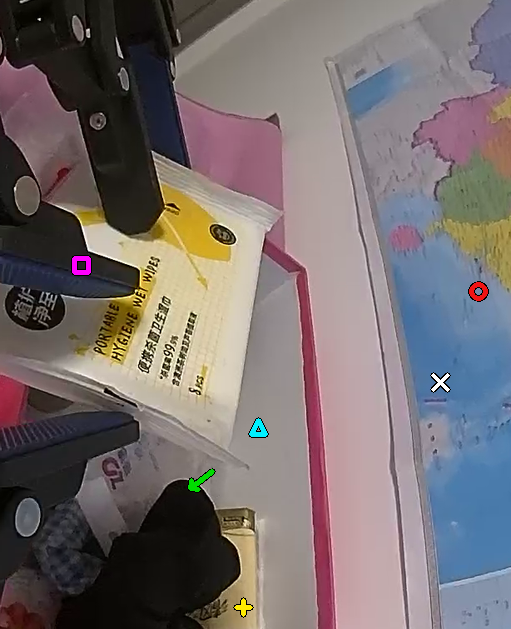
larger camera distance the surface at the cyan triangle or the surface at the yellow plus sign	the surface at the cyan triangle
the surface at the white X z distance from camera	12.2 inches
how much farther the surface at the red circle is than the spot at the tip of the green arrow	5.3 inches
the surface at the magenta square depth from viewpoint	3.6 inches
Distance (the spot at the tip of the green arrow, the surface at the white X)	7.4 inches
